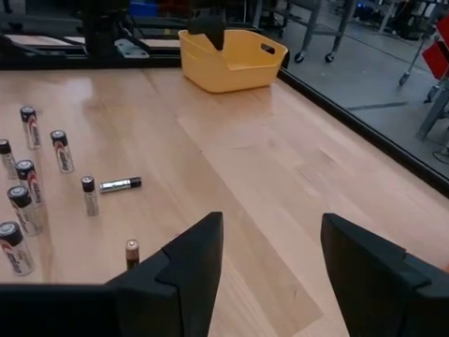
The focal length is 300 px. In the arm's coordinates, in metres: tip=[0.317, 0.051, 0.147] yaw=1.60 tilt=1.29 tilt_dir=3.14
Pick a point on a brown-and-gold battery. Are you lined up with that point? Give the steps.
Brown-and-gold battery: at (133, 248)
Going straight down, the gripper lands: below the image
Gap right in the image ≈ -0.083 m
Gap up in the image ≈ 0.071 m
Image right, in the arm's axes = (cos(yaw), sin(yaw)) = (cos(1.60), sin(1.60)) = (-0.029, 1.000)
Image up, in the arm's axes = (-sin(yaw), cos(yaw)) = (-1.000, -0.029)
Move = gap right × image right + gap up × image up = -0.083 × (-0.029, 1.000) + 0.071 × (-1.000, -0.029) = (-0.069, -0.085) m
Goal = tip + move = (0.317, 0.051) + (-0.069, -0.085) = (0.248, -0.034) m
Length of the move = √((-0.069)² + (-0.085)²) = 0.109 m
Lined up (within 0.02 m)? 0.109 ≥ 0.02, so no
